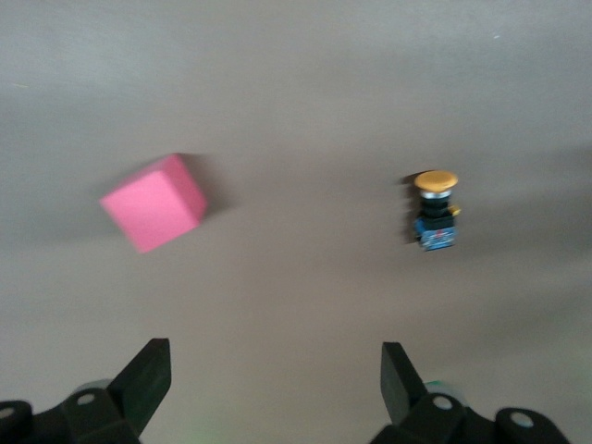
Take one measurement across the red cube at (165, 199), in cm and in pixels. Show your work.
Physical span: about 8.4 cm
Edge pixels: (120, 228), (196, 181)
Span in the image = sqrt((196 - 120)^2 + (228 - 181)^2) = 89 px
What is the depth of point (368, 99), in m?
0.34
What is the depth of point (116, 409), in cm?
9.9
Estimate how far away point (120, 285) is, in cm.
40.3
